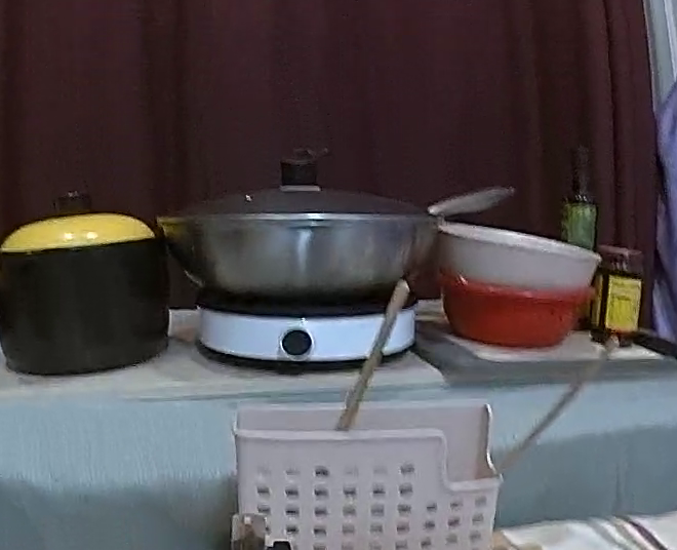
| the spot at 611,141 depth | 1028 mm. |
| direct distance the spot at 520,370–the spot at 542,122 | 646 mm. |
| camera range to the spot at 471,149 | 1159 mm. |
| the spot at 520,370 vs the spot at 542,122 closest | The spot at 520,370. |
